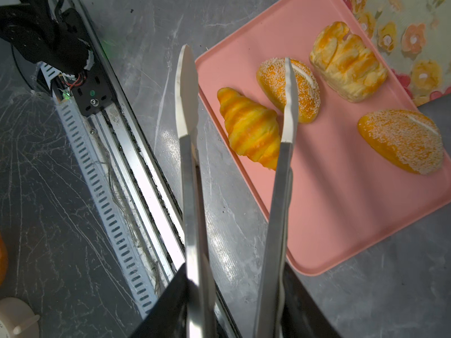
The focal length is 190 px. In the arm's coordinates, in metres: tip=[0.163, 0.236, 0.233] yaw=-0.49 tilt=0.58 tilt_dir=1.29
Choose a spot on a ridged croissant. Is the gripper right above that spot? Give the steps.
Ridged croissant: pixel (252, 126)
Going straight down, the gripper lands at: (231, 271)
Error right in the picture ≈ 0.006 m
Error up in the picture ≈ 0.118 m
Picture right, in the arm's axes = (cos(yaw), sin(yaw)) = (cos(-0.49), sin(-0.49)) = (0.882, -0.471)
Picture up, in the arm's axes = (-sin(yaw), cos(yaw)) = (0.471, 0.882)
Move = error right × picture right + error up × picture up = 0.006 × (0.882, -0.471) + 0.118 × (0.471, 0.882) = (0.061, 0.101) m
New position = tip + move = (0.163, 0.236) + (0.061, 0.101) = (0.224, 0.337) m
Length of the move = √(0.061² + 0.101²) = 0.118 m
Lined up (within 0.02 m)? 0.118 ≥ 0.02, so no
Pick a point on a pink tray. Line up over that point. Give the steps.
Pink tray: pixel (357, 198)
Going straight down, the gripper lands at: (231, 271)
Error right in the picture ≈ 0.164 m
Error up in the picture ≈ 0.017 m
Picture right, in the arm's axes = (cos(yaw), sin(yaw)) = (cos(-0.49), sin(-0.49)) = (0.882, -0.471)
Picture up, in the arm's axes = (-sin(yaw), cos(yaw)) = (0.471, 0.882)
Move = error right × picture right + error up × picture up = 0.164 × (0.882, -0.471) + 0.017 × (0.471, 0.882) = (0.153, -0.062) m
New position = tip + move = (0.163, 0.236) + (0.153, -0.062) = (0.316, 0.174) m
Length of the move = √(0.153² + (-0.062)²) = 0.165 m
Lined up before the move (within 0.02 m)? 0.165 ≥ 0.02, so no
